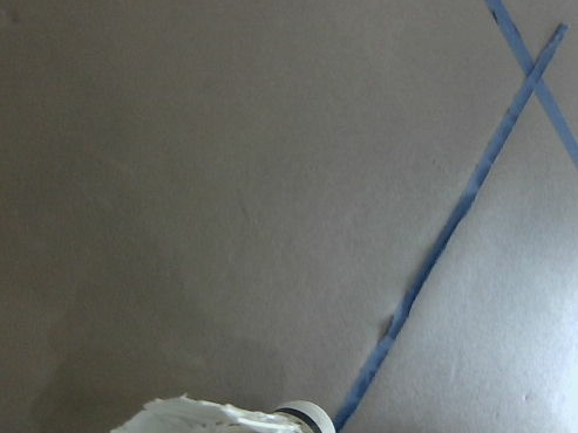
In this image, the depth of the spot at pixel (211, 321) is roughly 19.8 cm.
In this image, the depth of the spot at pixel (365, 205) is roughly 23.5 cm.
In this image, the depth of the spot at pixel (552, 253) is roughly 33.7 cm.
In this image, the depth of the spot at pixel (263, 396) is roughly 21.7 cm.
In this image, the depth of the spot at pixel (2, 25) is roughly 14.4 cm.
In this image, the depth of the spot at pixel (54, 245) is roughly 16.0 cm.
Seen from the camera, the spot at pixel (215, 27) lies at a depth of 18.1 cm.
